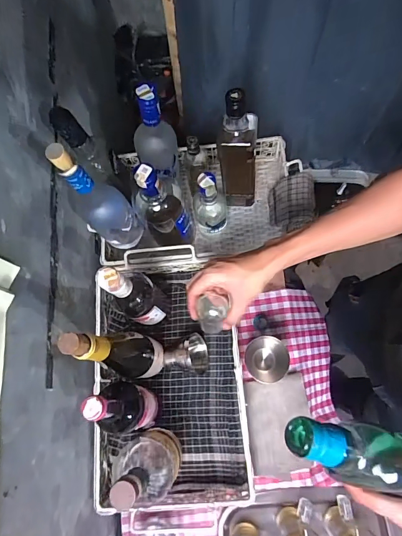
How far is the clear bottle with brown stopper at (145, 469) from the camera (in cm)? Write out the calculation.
Endpoints: (147, 430), (147, 506)
Physical span ~ 11.4 cm
Span in the image = 506 - 430 = 76 px
Focal length ~ 350 px
Depth = focal length * physical span / span in the image = 350 * 11.4 / 76 = 52.5 cm
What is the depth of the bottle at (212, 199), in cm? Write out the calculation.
Endpoints: (207, 172), (212, 232)
Physical span ~ 11.3 cm
Span in the image = sqrt((212 - 207)**2 + (232 - 172)**2) = 60 px
Depth = focal length * physical span / span in the image = 350 * 11.3 / 60 = 65.9 cm
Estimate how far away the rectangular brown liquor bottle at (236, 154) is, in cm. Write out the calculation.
Endpoints: (239, 88), (234, 206)
Physical span ~ 19.9 cm
Span in the image = sqrt((239 - 234)**2 + (206 - 88)**2) = 118 px
Depth = focal length * physical span / span in the image = 350 * 19.9 / 118 = 59.0 cm
